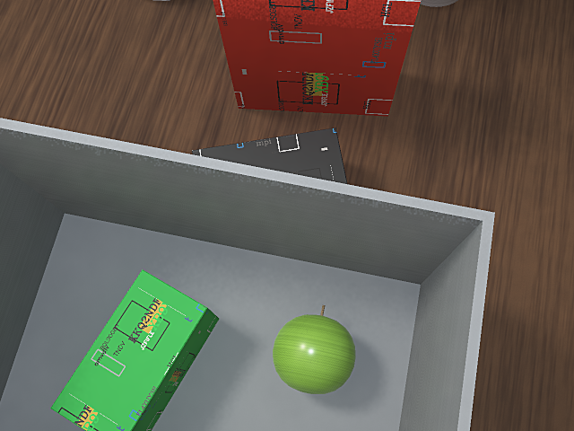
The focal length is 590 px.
closer to camera: the spot at (565, 302) or the box at (136, 359)? -> The box at (136, 359).
closer to camera: the spot at (298, 426) or the spot at (332, 2)? -> The spot at (332, 2).
Depth of the spot at (13, 317) from the viewer? -> 0.553 m or so.
Roughly how far is the spot at (90, 408) from the box at (136, 359) in the actual scene? -> Best guess: 0.051 m.
Tell me the distance from the viewpoint to the spot at (90, 408). -> Its depth is about 0.485 m.
